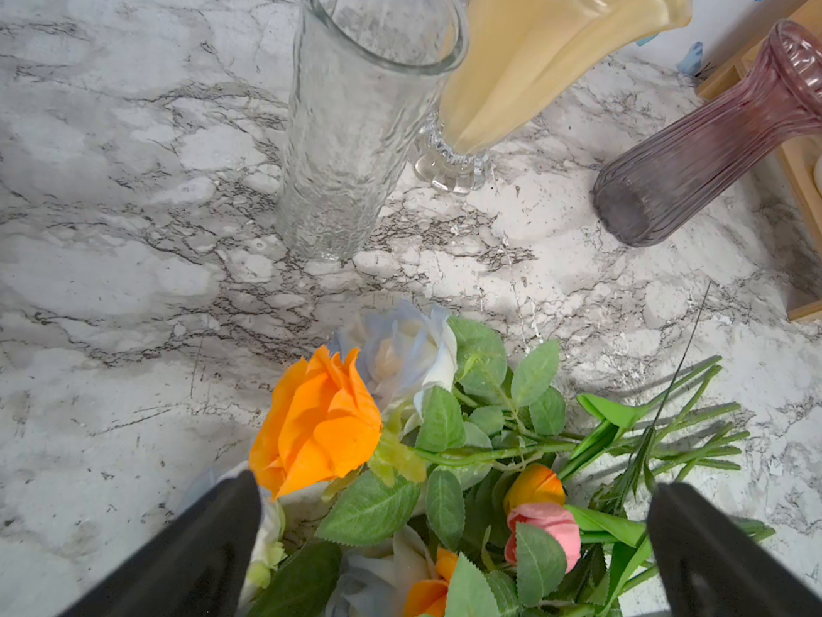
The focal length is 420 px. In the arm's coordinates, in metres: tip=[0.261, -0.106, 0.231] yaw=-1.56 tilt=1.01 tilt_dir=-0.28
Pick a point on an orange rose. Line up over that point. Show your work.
Orange rose: at (321, 421)
Going straight down, the gripper lands at: (337, 498)
Error right in the picture ≈ -0.016 m
Error up in the picture ≈ 0.028 m
Picture right, in the arm's axes = (cos(yaw), sin(yaw)) = (cos(-1.56), sin(-1.56)) = (0.011, -1.000)
Picture up, in the arm's axes = (-sin(yaw), cos(yaw)) = (1.000, 0.011)
Move = error right × picture right + error up × picture up = -0.016 × (0.011, -1.000) + 0.028 × (1.000, 0.011) = (0.028, 0.016) m
New position = tip + move = (0.261, -0.106) + (0.028, 0.016) = (0.289, -0.090) m
Length of the move = √(0.028² + 0.016²) = 0.032 m
Lined up before moving (within 0.02 m)? 0.032 ≥ 0.02, so no
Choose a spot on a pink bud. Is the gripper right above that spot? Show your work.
Pink bud: at (541, 522)
Going straight down, the gripper lands at: (337, 498)
Error right in the picture ≈ 0.114 m
Error up in the picture ≈ -0.012 m
Picture right, in the arm's axes = (cos(yaw), sin(yaw)) = (cos(-1.56), sin(-1.56)) = (0.011, -1.000)
Picture up, in the arm's axes = (-sin(yaw), cos(yaw)) = (1.000, 0.011)
Move = error right × picture right + error up × picture up = 0.114 × (0.011, -1.000) + (-0.012) × (1.000, 0.011) = (-0.011, -0.114) m
New position = tip + move = (0.261, -0.106) + (-0.011, -0.114) = (0.250, -0.220) m
Length of the move = √((-0.011)² + (-0.114)²) = 0.115 m
Lined up (within 0.02 m)? 0.115 ≥ 0.02, so no
